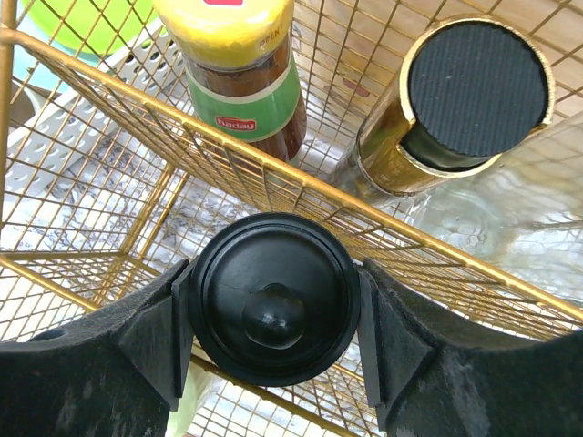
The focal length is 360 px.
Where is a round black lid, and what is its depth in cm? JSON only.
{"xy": [274, 302], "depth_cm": 11.2}
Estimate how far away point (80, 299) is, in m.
0.142
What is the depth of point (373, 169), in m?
0.142
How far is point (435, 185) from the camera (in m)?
0.132
